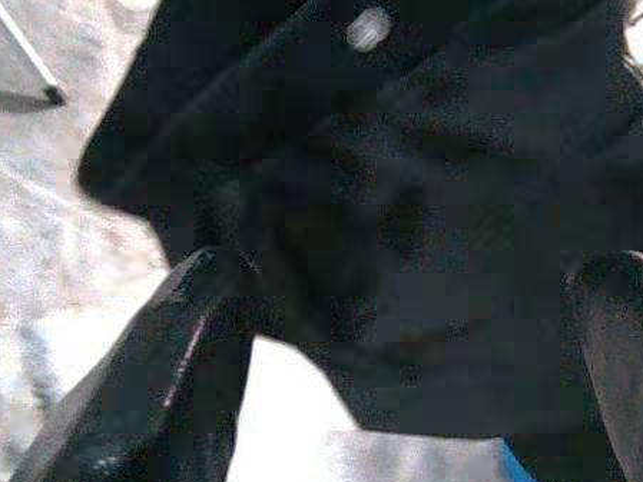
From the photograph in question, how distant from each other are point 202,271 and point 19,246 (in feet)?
3.041

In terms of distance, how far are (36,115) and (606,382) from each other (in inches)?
42.81

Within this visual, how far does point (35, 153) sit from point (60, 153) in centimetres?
3.7

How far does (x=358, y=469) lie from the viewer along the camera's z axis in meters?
0.998

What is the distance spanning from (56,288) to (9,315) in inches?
2.86

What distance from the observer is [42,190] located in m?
0.962

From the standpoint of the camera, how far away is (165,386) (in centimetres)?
6.4

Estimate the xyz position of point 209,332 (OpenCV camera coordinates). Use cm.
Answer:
(-1.4, 1.1, 7.3)

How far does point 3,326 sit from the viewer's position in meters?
0.849

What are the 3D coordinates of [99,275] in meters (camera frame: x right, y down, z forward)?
(-0.345, 0.055, 0.941)

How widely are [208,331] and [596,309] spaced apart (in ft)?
0.196

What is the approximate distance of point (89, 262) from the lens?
3.097 feet

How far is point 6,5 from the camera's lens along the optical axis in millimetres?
1088

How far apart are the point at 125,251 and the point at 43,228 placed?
4.77 inches

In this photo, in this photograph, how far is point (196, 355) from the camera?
6.9cm

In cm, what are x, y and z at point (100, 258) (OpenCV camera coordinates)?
(-34.7, 2.8, 95.5)

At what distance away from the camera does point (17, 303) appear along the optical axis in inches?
34.26

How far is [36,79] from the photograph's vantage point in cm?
104.7
